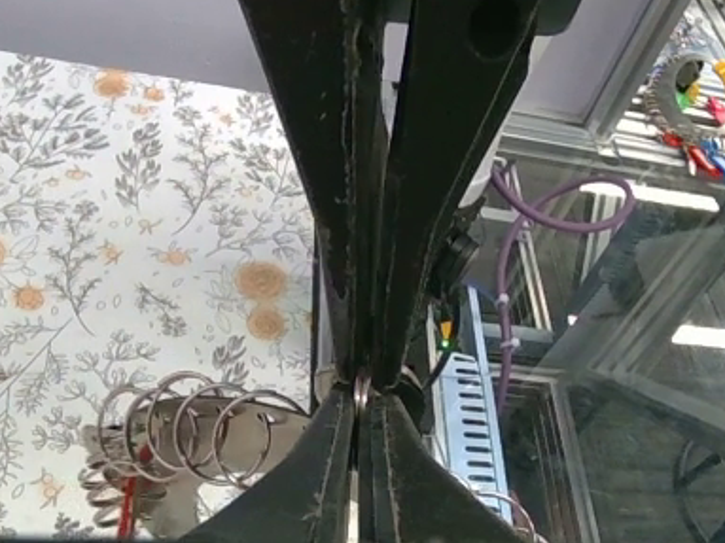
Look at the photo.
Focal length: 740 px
Compute the depth of the surface at (326, 490) in camera coordinates. Use m.
0.09 m
Estimate the camera's range to the surface at (21, 184). Use m.
0.58 m
Identify the one closer to the camera: the surface at (265, 500) or the surface at (585, 337).
the surface at (265, 500)
Compute the norm of the vector from the surface at (72, 534) to the surface at (585, 337). Use m.
0.41 m
Guess how far the surface at (72, 534) is from the lens. Use m.
0.43 m
Say the depth of the surface at (48, 59). Use m.
0.68 m
